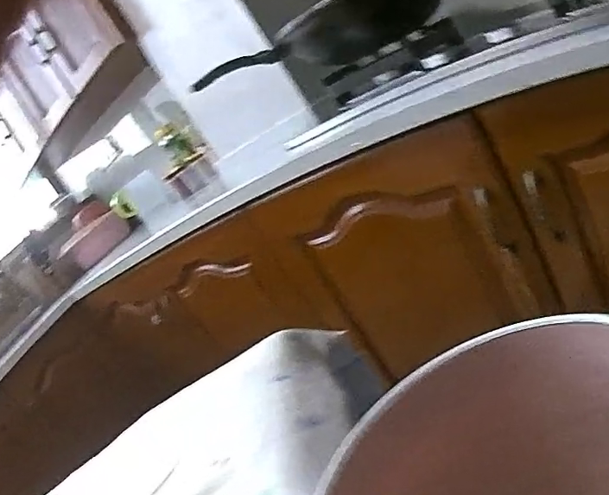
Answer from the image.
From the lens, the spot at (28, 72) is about 1.504m away.
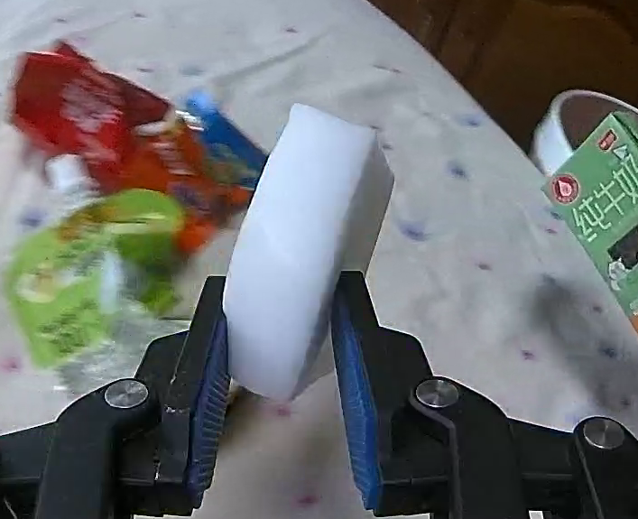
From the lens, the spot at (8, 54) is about 0.305m away.
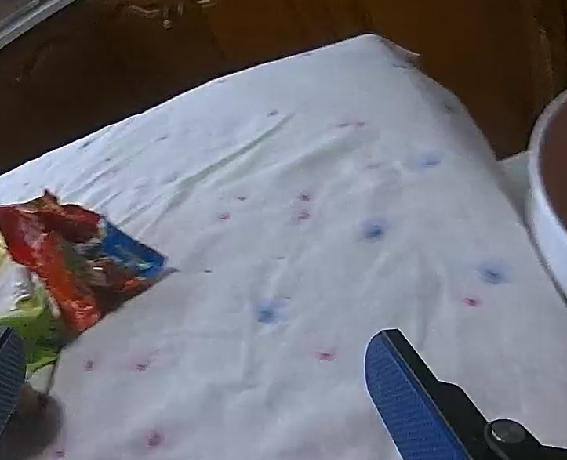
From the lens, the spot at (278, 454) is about 0.185m away.
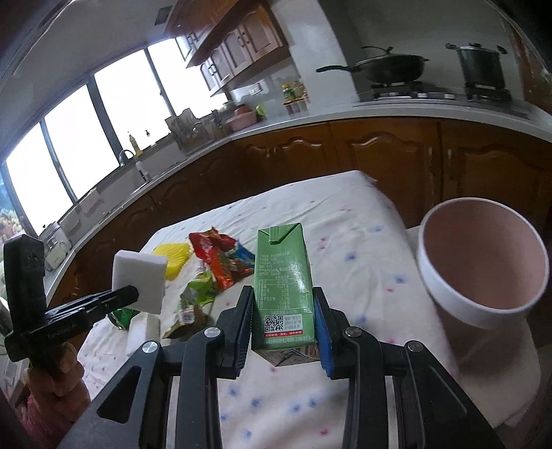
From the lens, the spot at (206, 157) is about 1.377m away.
